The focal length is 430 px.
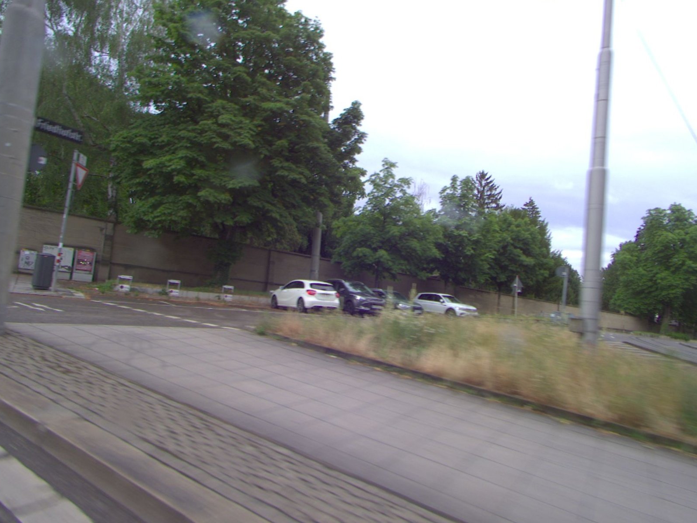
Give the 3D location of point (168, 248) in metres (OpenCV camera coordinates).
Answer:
(-9.50, -0.64, 23.40)

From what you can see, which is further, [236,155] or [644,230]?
[644,230]

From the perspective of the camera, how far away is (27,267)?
19702 mm

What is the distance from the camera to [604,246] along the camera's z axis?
956 cm

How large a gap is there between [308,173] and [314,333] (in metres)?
12.1

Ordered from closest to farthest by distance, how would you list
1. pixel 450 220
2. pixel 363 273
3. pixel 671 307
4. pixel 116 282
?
pixel 116 282 < pixel 450 220 < pixel 363 273 < pixel 671 307

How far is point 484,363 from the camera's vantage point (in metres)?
6.77

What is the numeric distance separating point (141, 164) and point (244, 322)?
1162 cm

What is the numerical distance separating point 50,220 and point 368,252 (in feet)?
51.3

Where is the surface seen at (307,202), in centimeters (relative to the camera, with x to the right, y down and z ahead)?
(-213, -299, 2297)

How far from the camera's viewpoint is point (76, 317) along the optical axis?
30.2ft

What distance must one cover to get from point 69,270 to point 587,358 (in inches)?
847

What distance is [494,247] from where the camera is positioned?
32.9 m

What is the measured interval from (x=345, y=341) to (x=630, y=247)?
68.5 m

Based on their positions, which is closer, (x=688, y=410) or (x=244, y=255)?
(x=688, y=410)

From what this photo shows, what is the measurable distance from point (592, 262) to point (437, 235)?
56.8 feet

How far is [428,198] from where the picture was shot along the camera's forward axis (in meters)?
42.1

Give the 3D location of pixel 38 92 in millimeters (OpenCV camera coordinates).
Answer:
(-4196, -2199, 6141)

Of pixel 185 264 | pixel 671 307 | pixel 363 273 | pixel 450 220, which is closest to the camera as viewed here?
pixel 185 264

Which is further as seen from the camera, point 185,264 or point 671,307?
point 671,307

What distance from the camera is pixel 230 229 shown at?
21840 mm

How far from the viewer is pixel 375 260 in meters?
25.6

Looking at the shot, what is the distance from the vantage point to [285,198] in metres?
21.2
